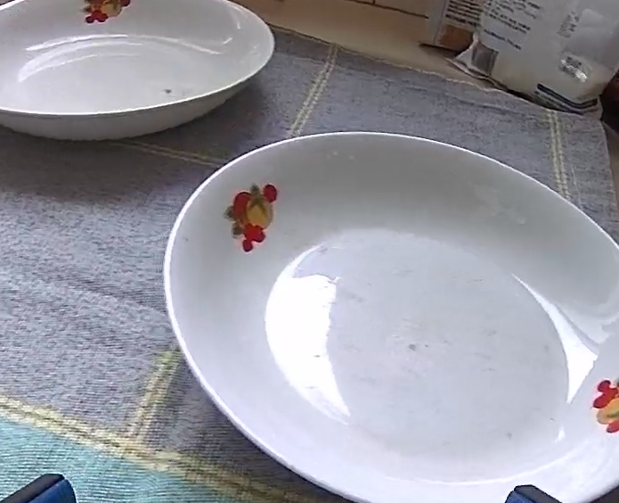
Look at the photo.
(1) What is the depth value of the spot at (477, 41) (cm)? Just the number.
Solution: 43.2
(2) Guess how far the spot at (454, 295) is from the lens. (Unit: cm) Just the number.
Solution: 26.1
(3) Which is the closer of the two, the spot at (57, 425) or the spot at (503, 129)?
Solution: spot at (57, 425)
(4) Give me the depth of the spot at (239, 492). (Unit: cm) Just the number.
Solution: 19.7
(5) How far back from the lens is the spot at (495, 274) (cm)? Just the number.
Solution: 27.1
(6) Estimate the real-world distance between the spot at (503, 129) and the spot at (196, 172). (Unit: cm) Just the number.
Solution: 18.6
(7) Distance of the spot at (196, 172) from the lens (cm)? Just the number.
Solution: 31.7
